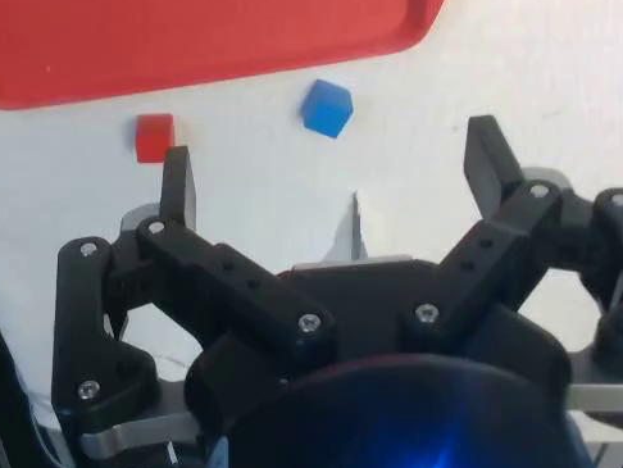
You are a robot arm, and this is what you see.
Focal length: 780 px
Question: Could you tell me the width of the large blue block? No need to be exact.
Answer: 4 cm

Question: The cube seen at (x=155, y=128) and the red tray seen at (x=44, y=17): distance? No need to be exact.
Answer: 12 cm

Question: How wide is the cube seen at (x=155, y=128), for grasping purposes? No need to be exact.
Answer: 3 cm

